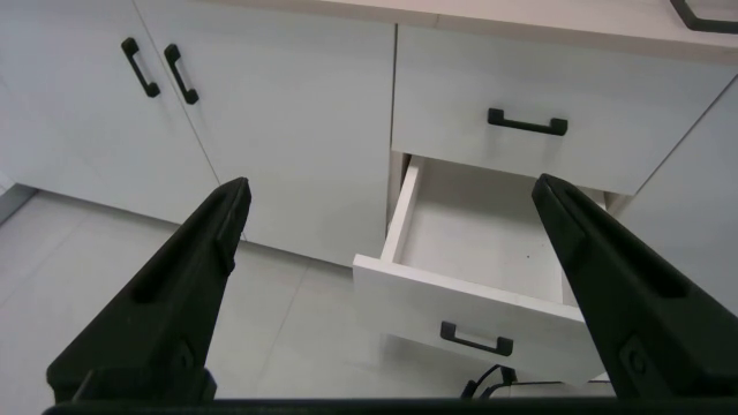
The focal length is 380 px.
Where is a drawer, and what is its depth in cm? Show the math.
Position in the image: (631, 99)
Edges: (396, 94), (687, 131)
Span in the image = sqrt((687 - 396)^2 + (131 - 94)^2) = 293 px
True span: about 37.4 cm
Distance from the camera = focal length * true span / span in the image = 380 * 37.4 / 293 = 48.5 cm
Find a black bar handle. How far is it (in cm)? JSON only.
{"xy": [503, 351], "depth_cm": 53.5}
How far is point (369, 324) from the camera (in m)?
0.614
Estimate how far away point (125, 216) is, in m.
1.182
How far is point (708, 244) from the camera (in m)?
0.604
